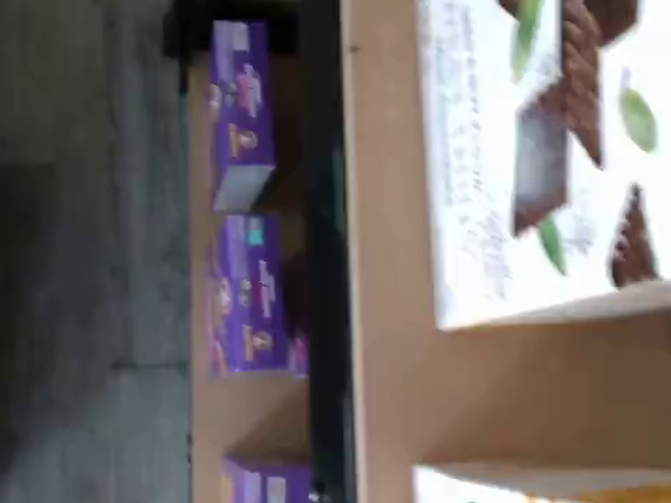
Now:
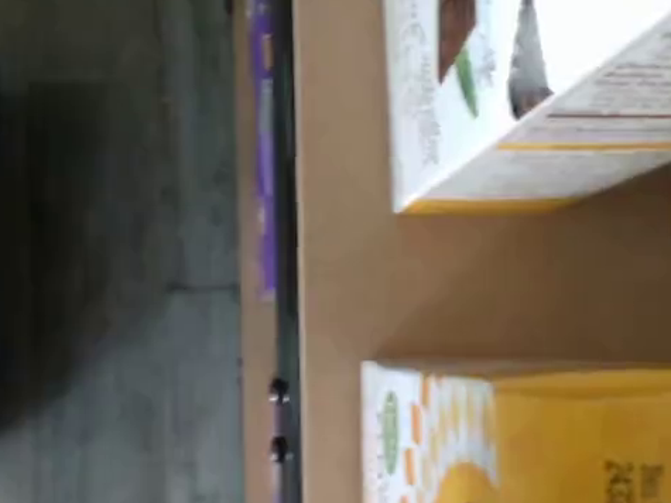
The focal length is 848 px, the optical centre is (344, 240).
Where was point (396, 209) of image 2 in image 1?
[442, 326]
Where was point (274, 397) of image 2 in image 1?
[314, 497]
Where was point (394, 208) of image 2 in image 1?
[440, 324]
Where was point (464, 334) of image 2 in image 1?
[503, 439]
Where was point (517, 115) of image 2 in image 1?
[618, 285]
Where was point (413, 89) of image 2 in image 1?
[473, 233]
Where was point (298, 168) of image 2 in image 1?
[357, 292]
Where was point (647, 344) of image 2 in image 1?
[655, 444]
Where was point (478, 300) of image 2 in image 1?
[514, 408]
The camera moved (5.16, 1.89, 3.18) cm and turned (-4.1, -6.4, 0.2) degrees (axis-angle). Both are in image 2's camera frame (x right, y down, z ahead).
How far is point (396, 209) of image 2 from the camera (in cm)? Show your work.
Match in image 1: (442, 326)
Lens distortion: small
Corrected for the turn = (442, 326) rotated by (4.1, 6.4, -0.2) degrees = (539, 266)
Shift in x = 539 - 396 = 143 px
Pixels from centre = 539 - 344 = 195 px
Depth = (focal length * move right - pixels from centre * move ahead) / shift = (848 * 5.16 - 195 * 3.18) / 143 = (4375.68 - 620.1) / 143 = 3755.58 / 143 = 26.3 cm
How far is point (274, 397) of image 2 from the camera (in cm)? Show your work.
Match in image 1: (314, 497)
Lens distortion: small
Corrected for the turn = (314, 497) rotated by (4.1, 6.4, -0.2) degrees = (409, 432)
Shift in x = 409 - 274 = 135 px
Pixels from centre = 409 - 344 = 65 px
Depth = (focal length * move right - pixels from centre * move ahead) / shift = (848 * 5.16 - 65 * 3.18) / 135 = (4375.68 - 206.7) / 135 = 4168.98 / 135 = 30.9 cm
